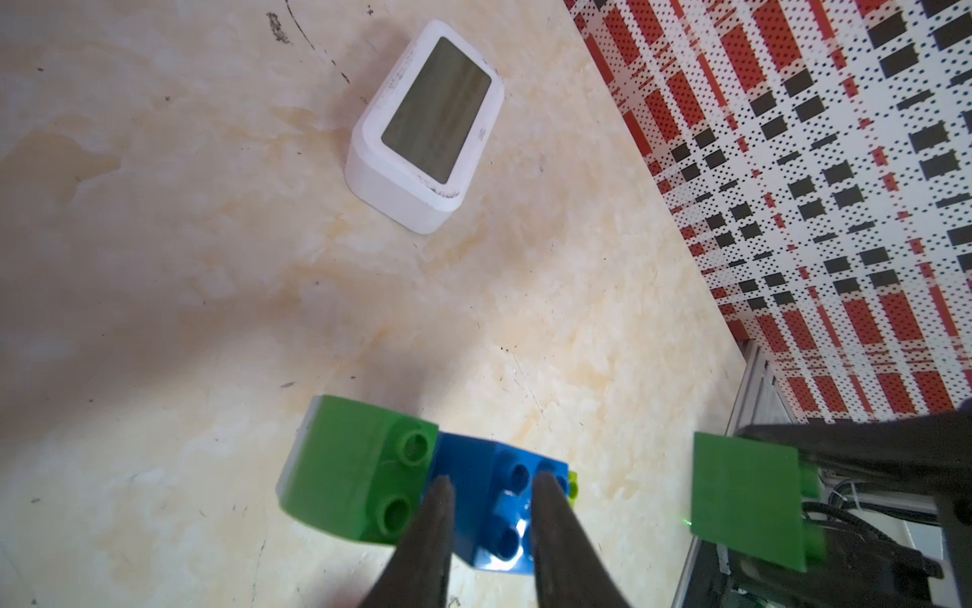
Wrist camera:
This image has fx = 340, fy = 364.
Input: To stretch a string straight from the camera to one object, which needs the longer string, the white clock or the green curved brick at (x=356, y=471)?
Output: the white clock
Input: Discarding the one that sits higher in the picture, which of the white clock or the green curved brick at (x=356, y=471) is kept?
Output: the green curved brick
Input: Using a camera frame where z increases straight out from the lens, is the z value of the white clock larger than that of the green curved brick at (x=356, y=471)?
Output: yes
